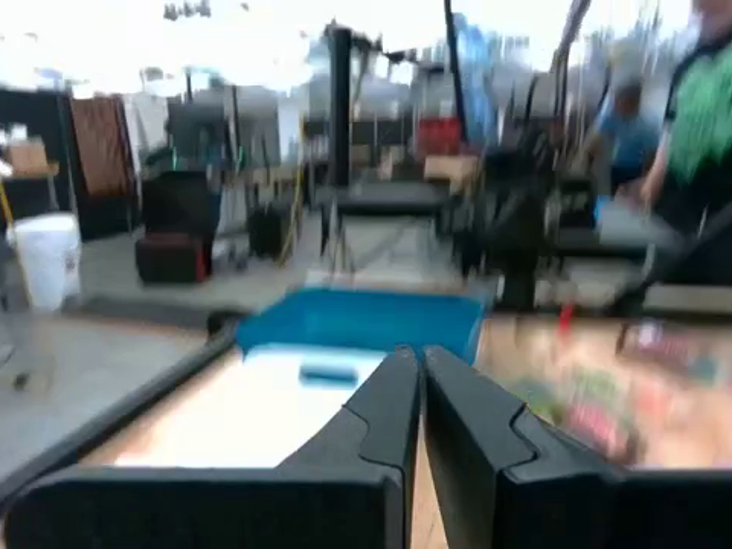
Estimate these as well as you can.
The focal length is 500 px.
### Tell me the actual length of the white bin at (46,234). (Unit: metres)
0.70

